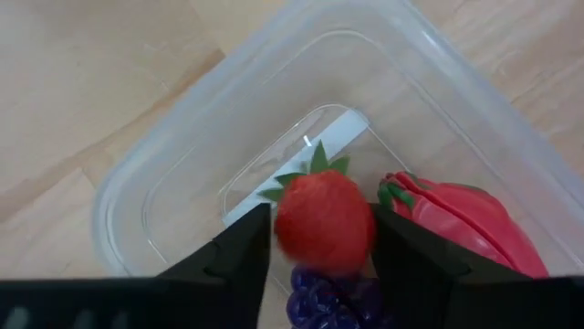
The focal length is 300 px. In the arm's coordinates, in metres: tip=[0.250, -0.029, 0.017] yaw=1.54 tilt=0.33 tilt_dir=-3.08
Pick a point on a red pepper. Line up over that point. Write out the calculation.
Red pepper: pixel (456, 219)
Going straight down, the gripper lands at: (321, 218)
Gap right in the picture ≈ 0.045 m
Gap up in the picture ≈ 0.001 m
Picture right, in the arm's axes = (cos(yaw), sin(yaw)) = (cos(1.54), sin(1.54)) = (0.031, 1.000)
Picture up, in the arm's axes = (-sin(yaw), cos(yaw)) = (-1.000, 0.031)
Move = gap right · picture right + gap up · picture up = 0.045 · (0.031, 1.000) + 0.001 · (-1.000, 0.031) = (0.000, 0.045) m
New position = tip + move = (0.250, -0.029) + (0.000, 0.045) = (0.250, 0.016) m
Distance to move = √(0.000² + 0.045²) = 0.045 m
Lined up before the move (within 0.02 m)? 0.045 ≥ 0.02, so no
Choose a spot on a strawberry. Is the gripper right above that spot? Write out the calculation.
Strawberry: pixel (325, 222)
Going straight down, the gripper lands at: (321, 218)
Gap right in the picture ≈ 0.000 m
Gap up in the picture ≈ 0.004 m
Picture right, in the arm's axes = (cos(yaw), sin(yaw)) = (cos(1.54), sin(1.54)) = (0.031, 1.000)
Picture up, in the arm's axes = (-sin(yaw), cos(yaw)) = (-1.000, 0.031)
Move = gap right · picture right + gap up · picture up = 0.000 · (0.031, 1.000) + 0.004 · (-1.000, 0.031) = (-0.004, 0.000) m
New position = tip + move = (0.250, -0.029) + (-0.004, 0.000) = (0.246, -0.029) m
Distance to move = √((-0.004)² + 0.000²) = 0.004 m
Lined up (within 0.02 m)? 0.004 < 0.02, so yes
